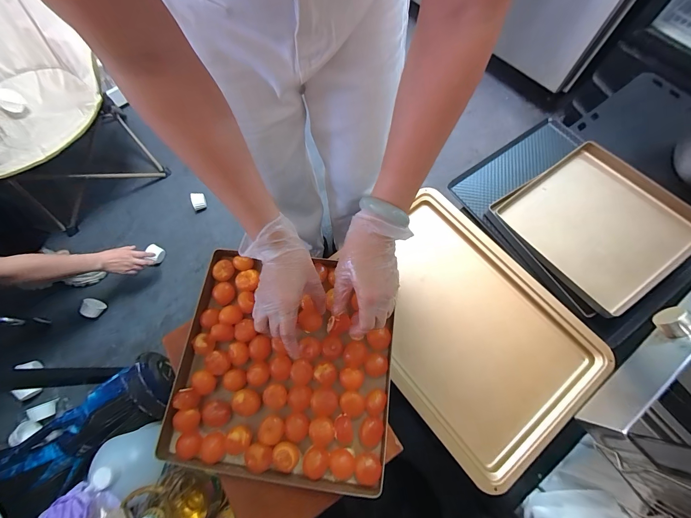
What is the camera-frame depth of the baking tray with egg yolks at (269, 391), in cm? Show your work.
Edges: (175, 376), (389, 428)
Real size across the line of sight ≈ 30.1 cm
Size in the image = √((389 - 175)² + (428 - 376)²) = 220 px
Focal length ≈ 300 px
Distance from the camera = focal length · real size / size in the image = 300 · 30.1 / 220 = 41.0 cm
